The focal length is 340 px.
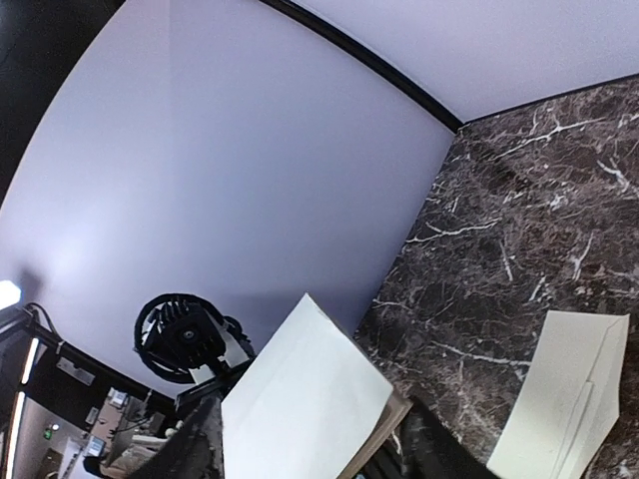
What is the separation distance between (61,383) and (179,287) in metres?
0.48

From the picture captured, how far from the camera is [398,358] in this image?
598 mm

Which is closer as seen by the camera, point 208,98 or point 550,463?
point 550,463

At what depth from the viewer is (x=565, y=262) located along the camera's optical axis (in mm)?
371

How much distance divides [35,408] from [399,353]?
5682 millimetres

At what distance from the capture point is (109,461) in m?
0.82

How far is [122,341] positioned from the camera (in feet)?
2.31

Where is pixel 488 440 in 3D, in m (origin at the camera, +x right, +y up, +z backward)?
(0.224, -0.251, -0.338)

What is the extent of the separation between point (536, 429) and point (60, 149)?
1008 millimetres

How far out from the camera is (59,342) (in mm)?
650

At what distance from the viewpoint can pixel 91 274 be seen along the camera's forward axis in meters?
0.68

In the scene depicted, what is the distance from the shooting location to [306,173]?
785mm

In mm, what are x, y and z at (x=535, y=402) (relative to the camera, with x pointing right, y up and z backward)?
(264, -190, -309)

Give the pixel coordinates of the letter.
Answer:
(300, 398)

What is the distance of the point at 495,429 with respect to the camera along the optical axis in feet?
1.11

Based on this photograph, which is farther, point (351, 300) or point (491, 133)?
point (351, 300)

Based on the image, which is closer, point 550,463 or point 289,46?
point 550,463

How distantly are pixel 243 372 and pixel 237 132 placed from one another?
1.979 feet
